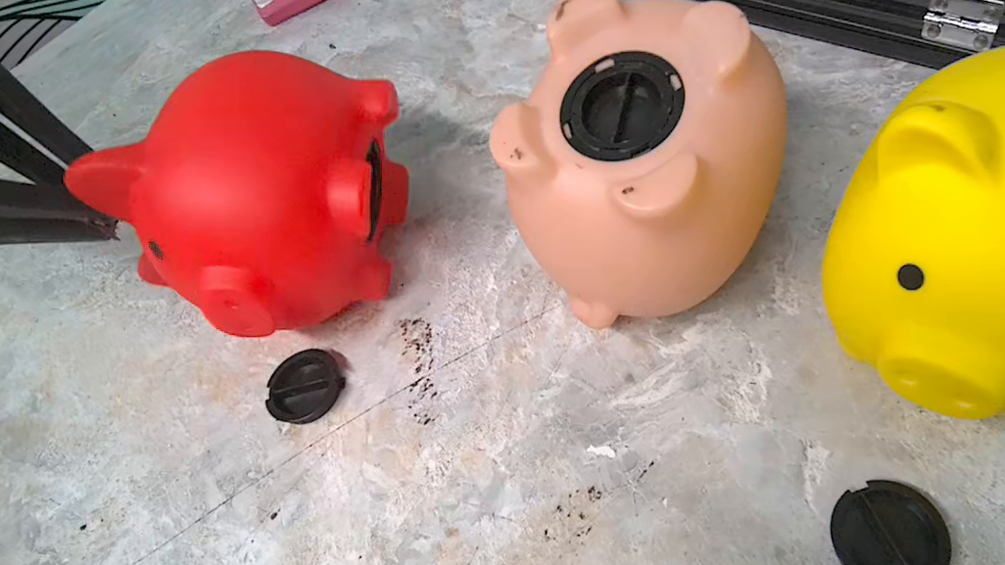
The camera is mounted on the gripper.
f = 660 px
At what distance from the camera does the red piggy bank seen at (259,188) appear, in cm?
25.3cm.

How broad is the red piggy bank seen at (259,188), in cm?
12.5cm.

